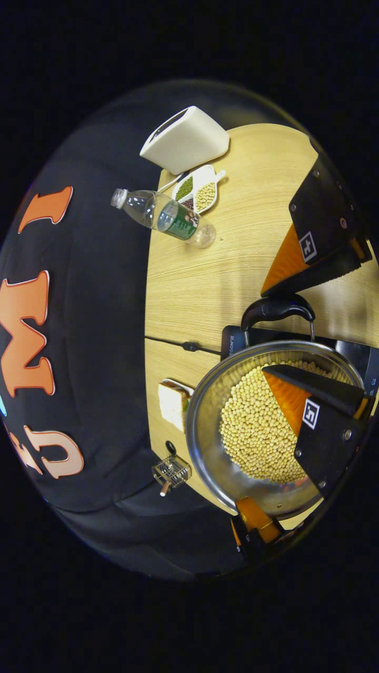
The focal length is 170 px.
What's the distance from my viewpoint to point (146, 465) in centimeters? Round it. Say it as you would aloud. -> sixty-two centimetres
